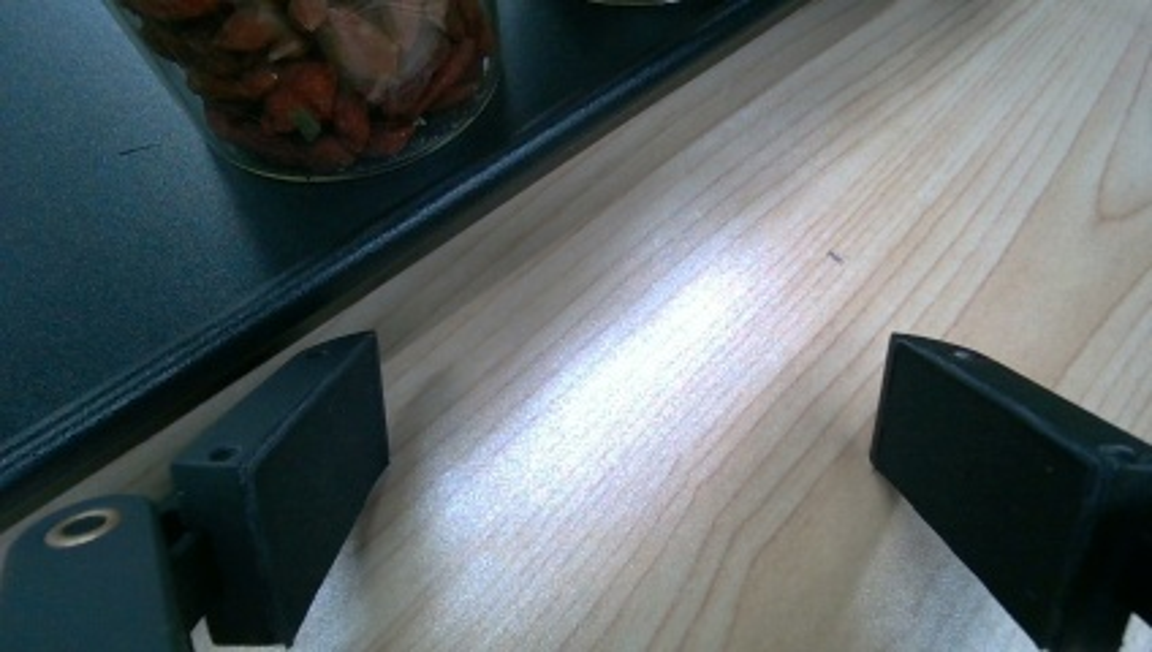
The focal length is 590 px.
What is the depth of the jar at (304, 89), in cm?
10.6
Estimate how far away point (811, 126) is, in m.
0.138
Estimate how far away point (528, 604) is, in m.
0.090
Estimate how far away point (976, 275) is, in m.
0.118
